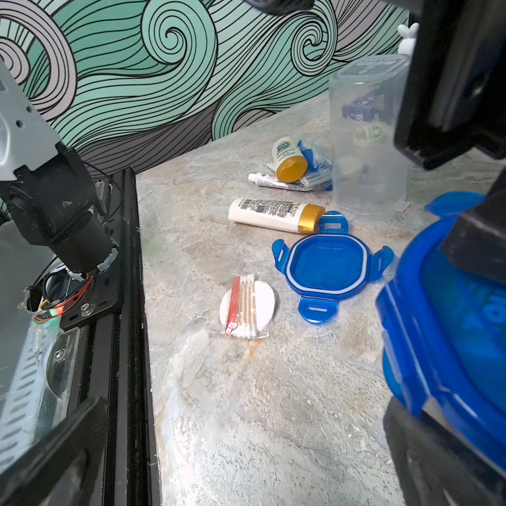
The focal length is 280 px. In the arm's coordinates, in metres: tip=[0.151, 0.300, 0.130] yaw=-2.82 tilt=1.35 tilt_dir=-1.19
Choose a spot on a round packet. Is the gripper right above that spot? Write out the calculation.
Round packet: at (246, 306)
Where the gripper would land: (290, 505)
Error right in the image ≈ -0.025 m
Error up in the image ≈ 0.144 m
Image right, in the arm's axes = (cos(yaw), sin(yaw)) = (cos(-2.82), sin(-2.82)) = (-0.949, -0.316)
Image up, in the arm's axes = (-sin(yaw), cos(yaw)) = (0.316, -0.949)
Move = error right * image right + error up * image up = -0.025 * (-0.949, -0.316) + 0.144 * (0.316, -0.949) = (0.069, -0.129) m
Target = tip + move = (0.151, 0.300) + (0.069, -0.129) = (0.220, 0.171) m
Distance to move = sqrt(0.069^2 + (-0.129)^2) = 0.146 m
Lined up (within 0.02 m)? 0.146 >= 0.02, so no
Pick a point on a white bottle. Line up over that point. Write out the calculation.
White bottle: at (275, 213)
Where the gripper would land: (290, 505)
Error right in the image ≈ 0.019 m, after correcting for the viewing angle (in raw pixels, the point is left of the landing spot)
Error up in the image ≈ 0.249 m
Image right, in the arm's axes = (cos(yaw), sin(yaw)) = (cos(-2.82), sin(-2.82)) = (-0.949, -0.316)
Image up, in the arm's axes = (-sin(yaw), cos(yaw)) = (0.316, -0.949)
Move = error right * image right + error up * image up = 0.019 * (-0.949, -0.316) + 0.249 * (0.316, -0.949) = (0.061, -0.242) m
Target = tip + move = (0.151, 0.300) + (0.061, -0.242) = (0.212, 0.058) m
Distance to move = sqrt(0.061^2 + (-0.242)^2) = 0.250 m
Lined up to begin with (within 0.02 m)? 0.250 >= 0.02, so no
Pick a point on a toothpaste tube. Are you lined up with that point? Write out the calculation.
Toothpaste tube: at (265, 180)
Where the gripper would land: (290, 505)
Error right in the image ≈ 0.011 m, after correcting for the viewing angle (in raw pixels, the point is left of the landing spot)
Error up in the image ≈ 0.347 m
Image right, in the arm's axes = (cos(yaw), sin(yaw)) = (cos(-2.82), sin(-2.82)) = (-0.949, -0.316)
Image up, in the arm's axes = (-sin(yaw), cos(yaw)) = (0.316, -0.949)
Move = error right * image right + error up * image up = 0.011 * (-0.949, -0.316) + 0.347 * (0.316, -0.949) = (0.099, -0.333) m
Target = tip + move = (0.151, 0.300) + (0.099, -0.333) = (0.250, -0.033) m
Distance to move = sqrt(0.099^2 + (-0.333)^2) = 0.347 m
Lined up (within 0.02 m)? 0.347 >= 0.02, so no
